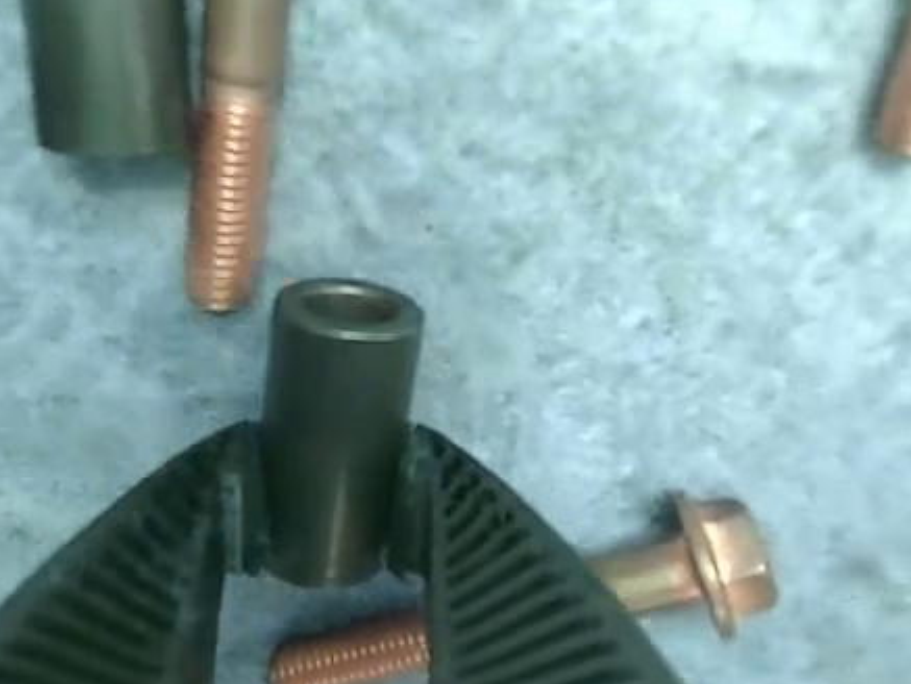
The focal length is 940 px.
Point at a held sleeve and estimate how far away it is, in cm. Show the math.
Pixel: (345, 372)
Edges: (314, 584), (352, 280)
Apparent span = √((352 - 314)² + (584 - 280)²) = 306 px
True span ≈ 3.7 cm
Depth = focal length × true span / apparent span = 940 × 3.7 / 306 = 11.4 cm
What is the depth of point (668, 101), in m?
0.114
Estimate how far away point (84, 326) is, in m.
0.128
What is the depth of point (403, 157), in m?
0.118
